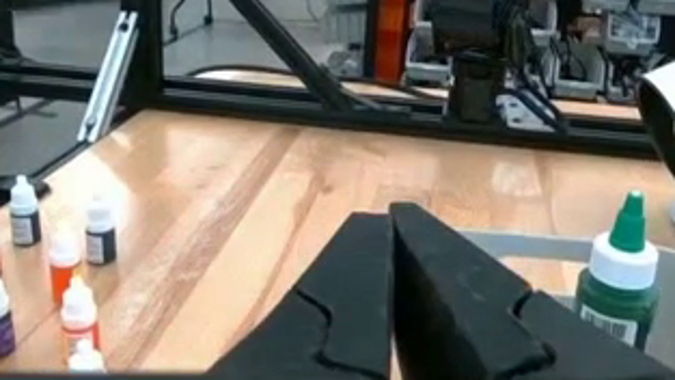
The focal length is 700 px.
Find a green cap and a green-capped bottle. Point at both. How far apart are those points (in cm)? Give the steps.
Green cap: pixel (626, 236), depth ~ 30.3 cm
Green-capped bottle: pixel (615, 290), depth ~ 30.2 cm
Offset across the image ~ 2.4 cm
Depth offset = 30.3 - 30.2 = 0.1 cm
Distance = sqrt(offset across the image**2 + depth offset**2) = sqrt(2.4**2 + 0.1**2) = 2.4 cm
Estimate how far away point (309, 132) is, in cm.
72.2
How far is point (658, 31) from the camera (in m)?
2.079
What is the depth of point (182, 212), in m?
0.543
